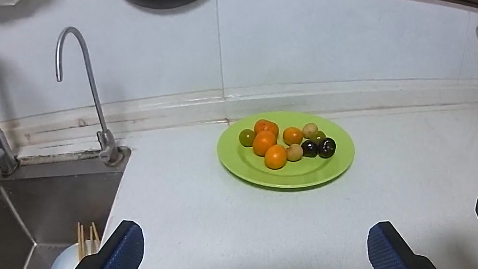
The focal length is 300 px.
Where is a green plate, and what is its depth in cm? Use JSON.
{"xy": [309, 172], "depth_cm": 43.2}
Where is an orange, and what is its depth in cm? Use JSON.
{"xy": [276, 155], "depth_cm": 43.9}
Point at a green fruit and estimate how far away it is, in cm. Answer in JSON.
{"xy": [247, 137], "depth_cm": 49.4}
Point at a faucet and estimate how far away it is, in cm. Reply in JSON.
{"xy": [111, 155], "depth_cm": 50.1}
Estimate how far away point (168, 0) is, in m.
0.452
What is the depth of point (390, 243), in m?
0.095
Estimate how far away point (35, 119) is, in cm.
53.9
